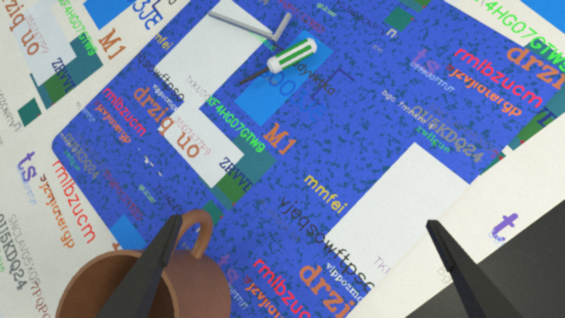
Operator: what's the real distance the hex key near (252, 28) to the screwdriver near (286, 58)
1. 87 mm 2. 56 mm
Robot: 2. 56 mm
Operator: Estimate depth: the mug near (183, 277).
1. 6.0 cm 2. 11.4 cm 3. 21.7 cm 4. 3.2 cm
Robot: 3. 21.7 cm
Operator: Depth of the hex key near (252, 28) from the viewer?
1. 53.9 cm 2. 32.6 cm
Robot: 2. 32.6 cm
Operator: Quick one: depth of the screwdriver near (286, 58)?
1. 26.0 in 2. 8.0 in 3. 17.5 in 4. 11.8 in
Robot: 4. 11.8 in
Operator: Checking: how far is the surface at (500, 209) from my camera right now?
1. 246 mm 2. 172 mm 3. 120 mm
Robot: 1. 246 mm
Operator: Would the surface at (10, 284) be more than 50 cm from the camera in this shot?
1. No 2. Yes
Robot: 1. No
